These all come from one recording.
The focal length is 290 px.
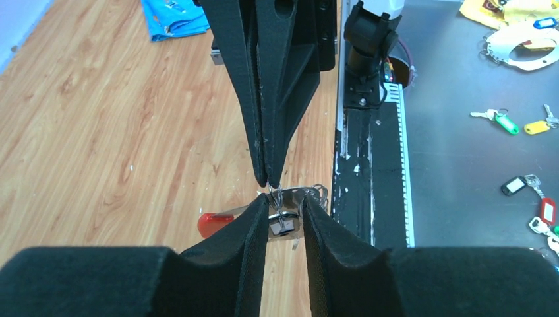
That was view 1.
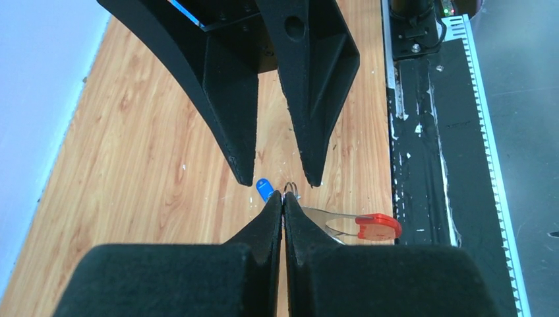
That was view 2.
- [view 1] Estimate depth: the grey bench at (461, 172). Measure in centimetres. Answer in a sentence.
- It's 49.5 centimeters away.
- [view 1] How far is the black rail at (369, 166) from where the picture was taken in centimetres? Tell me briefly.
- Roughly 50.0 centimeters from the viewpoint.
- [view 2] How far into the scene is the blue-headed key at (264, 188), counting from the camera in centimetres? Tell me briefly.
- 45.0 centimeters, roughly.
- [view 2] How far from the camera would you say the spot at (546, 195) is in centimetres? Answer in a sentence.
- It's 33.7 centimeters away.
